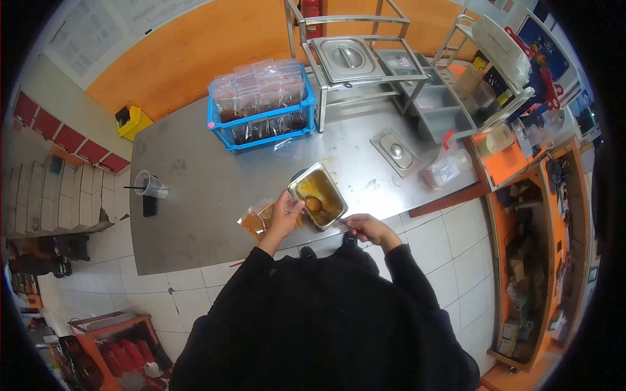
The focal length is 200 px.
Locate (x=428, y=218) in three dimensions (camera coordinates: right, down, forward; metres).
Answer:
(1.002, 0.186, 1.326)

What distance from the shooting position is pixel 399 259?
0.374 m

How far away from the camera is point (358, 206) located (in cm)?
61.3

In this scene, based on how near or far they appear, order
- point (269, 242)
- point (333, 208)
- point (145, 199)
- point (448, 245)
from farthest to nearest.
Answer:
1. point (448, 245)
2. point (145, 199)
3. point (333, 208)
4. point (269, 242)

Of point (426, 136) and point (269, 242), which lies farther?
point (426, 136)

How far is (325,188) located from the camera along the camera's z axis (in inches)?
24.07

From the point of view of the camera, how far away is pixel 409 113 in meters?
0.626

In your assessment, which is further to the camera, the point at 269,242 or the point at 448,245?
the point at 448,245

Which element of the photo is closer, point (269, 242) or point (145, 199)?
point (269, 242)

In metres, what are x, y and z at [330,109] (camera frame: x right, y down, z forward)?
(0.123, -0.349, 0.767)

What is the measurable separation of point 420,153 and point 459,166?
0.527 ft

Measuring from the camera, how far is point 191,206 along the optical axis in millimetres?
654

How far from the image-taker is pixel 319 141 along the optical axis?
68.0 centimetres

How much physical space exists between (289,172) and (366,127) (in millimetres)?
319

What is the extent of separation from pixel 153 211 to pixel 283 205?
0.577 m

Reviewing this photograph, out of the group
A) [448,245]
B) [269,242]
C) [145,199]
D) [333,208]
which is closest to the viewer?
[269,242]

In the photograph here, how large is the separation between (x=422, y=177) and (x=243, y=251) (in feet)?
2.094

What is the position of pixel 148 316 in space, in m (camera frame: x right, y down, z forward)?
(-1.402, 1.126, 1.175)

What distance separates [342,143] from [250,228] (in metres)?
0.410

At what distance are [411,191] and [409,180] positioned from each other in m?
0.039

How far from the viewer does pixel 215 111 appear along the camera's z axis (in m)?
0.512

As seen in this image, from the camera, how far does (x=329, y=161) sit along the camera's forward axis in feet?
2.135

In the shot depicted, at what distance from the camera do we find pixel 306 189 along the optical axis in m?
0.588
